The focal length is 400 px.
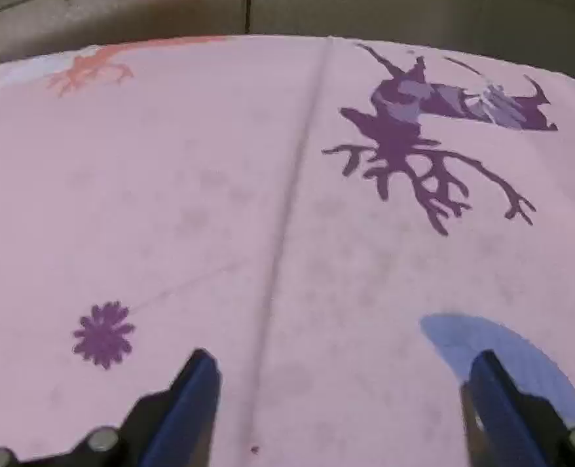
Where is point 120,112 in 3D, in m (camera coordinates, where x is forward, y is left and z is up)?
(0.239, 0.110, 0.078)

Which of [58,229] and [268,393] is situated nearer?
[268,393]

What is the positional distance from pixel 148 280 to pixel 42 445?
7.4cm

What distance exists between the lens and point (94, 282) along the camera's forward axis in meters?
0.147

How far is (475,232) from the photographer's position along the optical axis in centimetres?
16.6

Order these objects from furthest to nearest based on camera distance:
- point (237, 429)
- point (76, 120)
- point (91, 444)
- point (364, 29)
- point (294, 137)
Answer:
point (364, 29) → point (76, 120) → point (294, 137) → point (237, 429) → point (91, 444)

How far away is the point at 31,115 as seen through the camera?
24.9 centimetres

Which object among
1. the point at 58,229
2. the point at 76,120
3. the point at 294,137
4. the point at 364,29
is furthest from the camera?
the point at 364,29

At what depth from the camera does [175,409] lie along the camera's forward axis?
0.288ft

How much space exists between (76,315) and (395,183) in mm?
151

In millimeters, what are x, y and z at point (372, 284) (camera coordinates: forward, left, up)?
(146, -32, -19)

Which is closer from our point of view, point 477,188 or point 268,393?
point 268,393

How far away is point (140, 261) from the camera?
0.154m

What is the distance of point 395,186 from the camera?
0.609 ft

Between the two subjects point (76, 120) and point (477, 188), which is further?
point (76, 120)

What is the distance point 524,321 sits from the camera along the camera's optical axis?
0.134 metres

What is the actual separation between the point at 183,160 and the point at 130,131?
0.051 metres

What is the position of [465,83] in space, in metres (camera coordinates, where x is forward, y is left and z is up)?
(0.284, -0.138, 0.122)

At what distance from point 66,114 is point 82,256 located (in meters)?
0.145

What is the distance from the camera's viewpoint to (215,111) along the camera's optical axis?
234 millimetres

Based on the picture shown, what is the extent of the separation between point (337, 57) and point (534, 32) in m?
0.551

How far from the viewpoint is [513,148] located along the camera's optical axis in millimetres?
217

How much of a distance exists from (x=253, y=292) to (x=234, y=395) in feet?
0.128
